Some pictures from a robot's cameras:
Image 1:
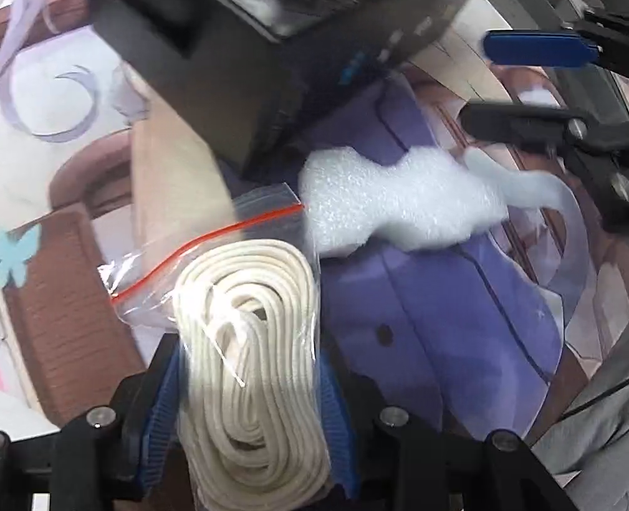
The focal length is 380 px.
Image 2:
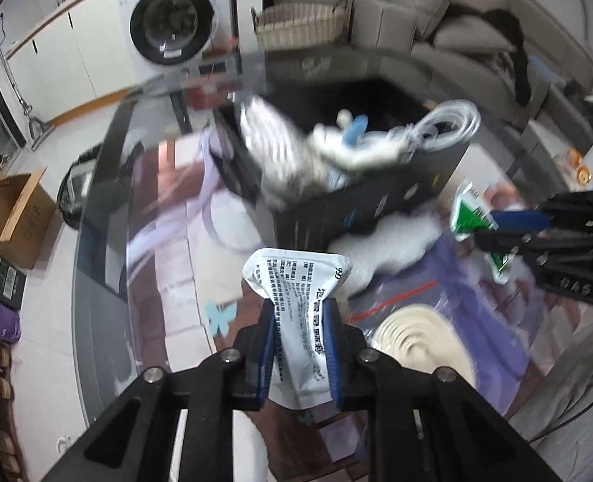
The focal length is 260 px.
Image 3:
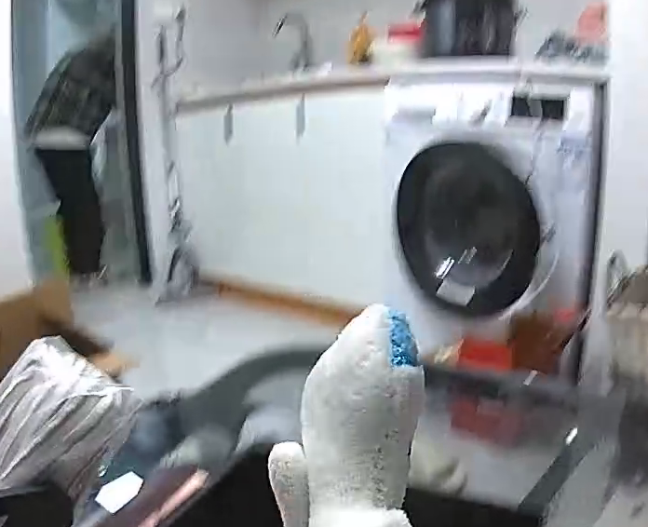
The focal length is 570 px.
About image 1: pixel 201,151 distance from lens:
14.4 cm
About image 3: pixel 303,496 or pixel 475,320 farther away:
pixel 475,320
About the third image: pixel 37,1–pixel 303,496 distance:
429.7 cm
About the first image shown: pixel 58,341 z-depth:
11.0 cm
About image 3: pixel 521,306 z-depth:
137.6 cm
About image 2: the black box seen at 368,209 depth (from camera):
16.5 cm
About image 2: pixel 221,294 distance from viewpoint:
17.4 cm
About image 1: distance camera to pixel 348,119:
16.9 cm
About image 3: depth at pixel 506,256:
138.1 cm
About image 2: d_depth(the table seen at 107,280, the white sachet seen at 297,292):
5.8 cm
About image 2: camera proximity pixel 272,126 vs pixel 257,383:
pixel 257,383
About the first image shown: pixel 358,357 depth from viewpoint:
14.1 cm
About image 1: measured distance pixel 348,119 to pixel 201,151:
6.9 cm
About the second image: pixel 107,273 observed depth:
17.9 cm
